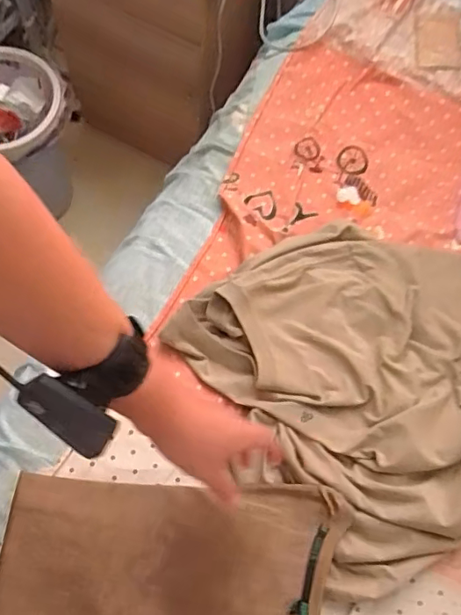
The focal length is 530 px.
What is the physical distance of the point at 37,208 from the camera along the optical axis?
32.3 centimetres

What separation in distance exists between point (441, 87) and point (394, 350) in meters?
0.458

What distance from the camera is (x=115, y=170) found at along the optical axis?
4.848 feet

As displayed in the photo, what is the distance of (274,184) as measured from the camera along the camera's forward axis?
821mm

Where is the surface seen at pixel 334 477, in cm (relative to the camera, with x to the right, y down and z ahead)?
(12.0, 19.9, 59.3)

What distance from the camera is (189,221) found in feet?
2.595

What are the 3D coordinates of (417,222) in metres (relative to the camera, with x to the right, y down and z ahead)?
(0.268, -0.111, 0.817)

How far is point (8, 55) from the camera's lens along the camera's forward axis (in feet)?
3.799

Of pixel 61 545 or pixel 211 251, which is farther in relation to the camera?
pixel 211 251

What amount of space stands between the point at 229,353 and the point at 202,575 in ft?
0.898

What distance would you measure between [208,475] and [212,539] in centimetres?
16.5

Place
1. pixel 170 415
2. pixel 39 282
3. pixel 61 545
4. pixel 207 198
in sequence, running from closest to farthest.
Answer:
pixel 39 282
pixel 170 415
pixel 61 545
pixel 207 198

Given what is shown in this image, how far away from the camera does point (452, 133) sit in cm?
89.0

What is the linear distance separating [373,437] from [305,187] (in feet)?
1.267

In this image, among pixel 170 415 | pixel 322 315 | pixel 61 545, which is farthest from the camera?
pixel 322 315

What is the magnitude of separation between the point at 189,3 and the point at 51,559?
934 mm

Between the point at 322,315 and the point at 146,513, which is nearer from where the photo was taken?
the point at 146,513

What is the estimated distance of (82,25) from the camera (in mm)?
1314

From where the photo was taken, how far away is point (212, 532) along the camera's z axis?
1.831 ft

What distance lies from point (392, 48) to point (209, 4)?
0.319 metres

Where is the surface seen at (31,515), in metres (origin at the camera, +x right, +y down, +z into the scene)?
(-0.222, 0.231, 0.548)

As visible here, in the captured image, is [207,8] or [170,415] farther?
[207,8]

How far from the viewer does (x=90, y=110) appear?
4.801ft
